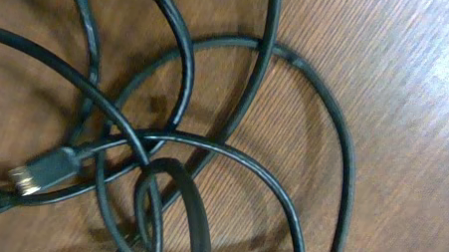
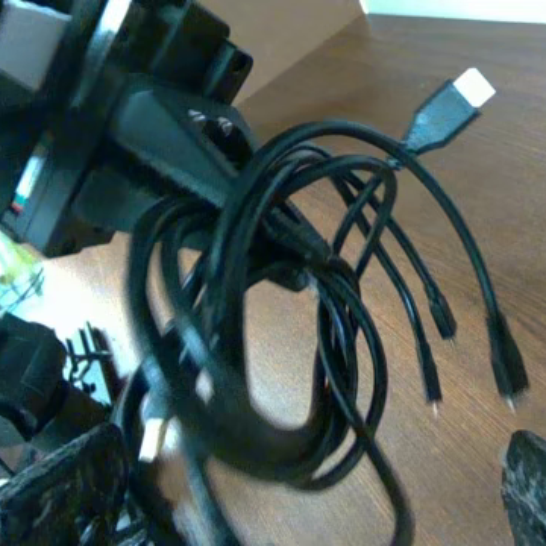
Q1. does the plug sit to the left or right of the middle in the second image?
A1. Right

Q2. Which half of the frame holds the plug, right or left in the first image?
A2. Left

